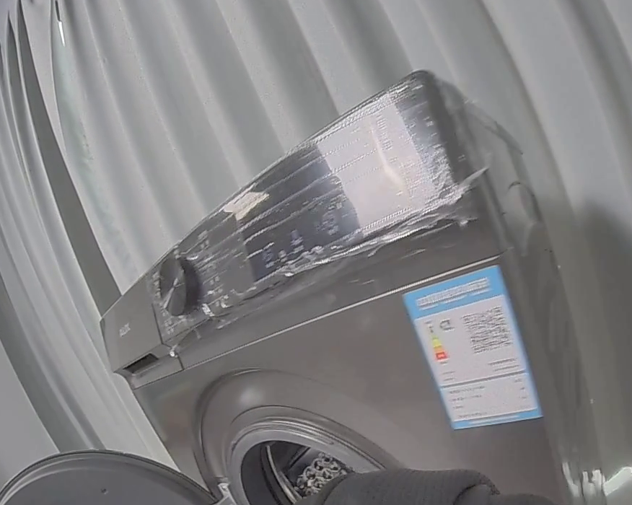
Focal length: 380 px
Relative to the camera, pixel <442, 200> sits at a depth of 8 in.
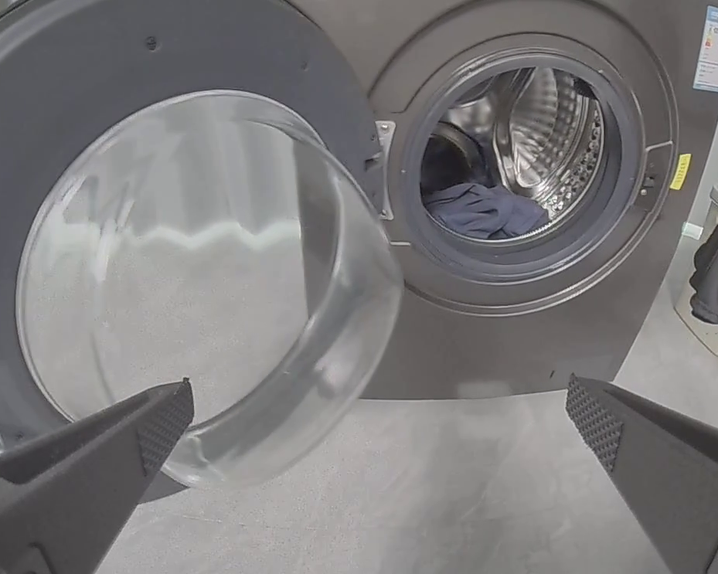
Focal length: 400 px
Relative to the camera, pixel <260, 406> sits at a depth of 16 in.
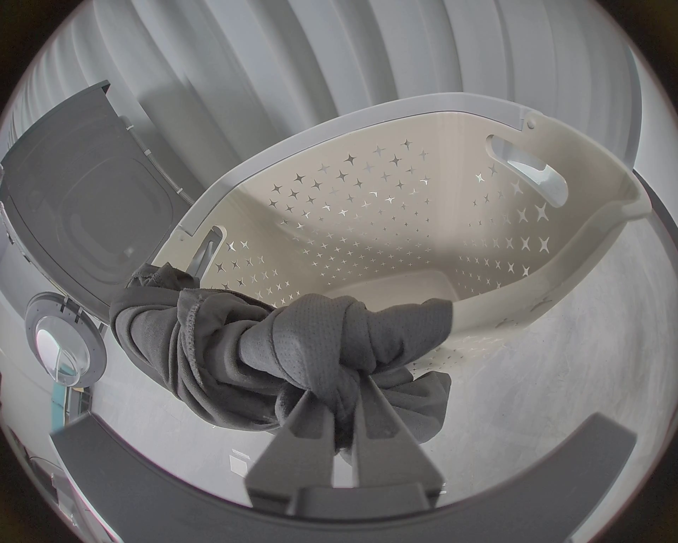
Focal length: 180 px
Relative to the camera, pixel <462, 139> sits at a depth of 7 in.
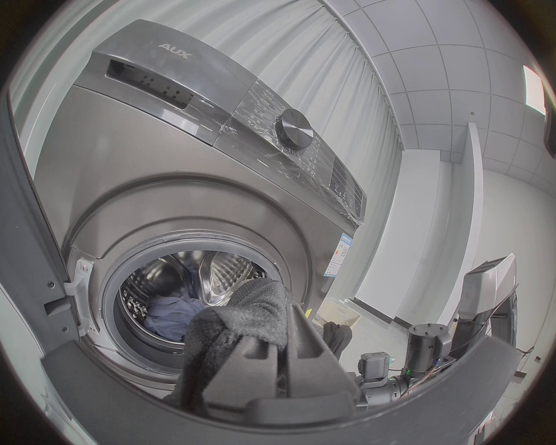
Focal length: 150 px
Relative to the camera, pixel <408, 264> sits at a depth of 70 in.
